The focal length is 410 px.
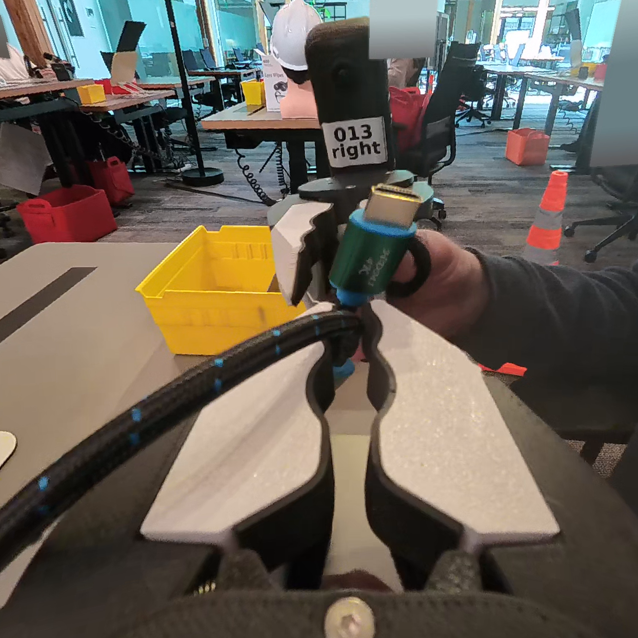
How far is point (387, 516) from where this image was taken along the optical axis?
0.068 metres

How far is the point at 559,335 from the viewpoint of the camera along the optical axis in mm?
315

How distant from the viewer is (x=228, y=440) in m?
0.079

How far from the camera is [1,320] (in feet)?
2.192

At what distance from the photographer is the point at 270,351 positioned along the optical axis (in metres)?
0.080

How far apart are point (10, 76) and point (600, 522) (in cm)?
348.0

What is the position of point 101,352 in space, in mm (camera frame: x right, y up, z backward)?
(-289, -48, -582)

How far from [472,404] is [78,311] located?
2.358ft

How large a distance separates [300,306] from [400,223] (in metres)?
0.372

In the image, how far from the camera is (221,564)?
59 mm

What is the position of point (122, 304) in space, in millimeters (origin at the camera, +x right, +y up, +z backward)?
(-308, 19, -690)

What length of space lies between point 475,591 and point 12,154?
13.660 feet

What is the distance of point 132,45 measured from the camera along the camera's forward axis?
344.0 centimetres

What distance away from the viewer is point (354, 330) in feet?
0.378

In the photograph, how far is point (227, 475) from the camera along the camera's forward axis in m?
0.072

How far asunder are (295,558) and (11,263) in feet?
2.712

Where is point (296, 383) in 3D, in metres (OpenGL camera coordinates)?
(-0.005, -0.015, -0.092)
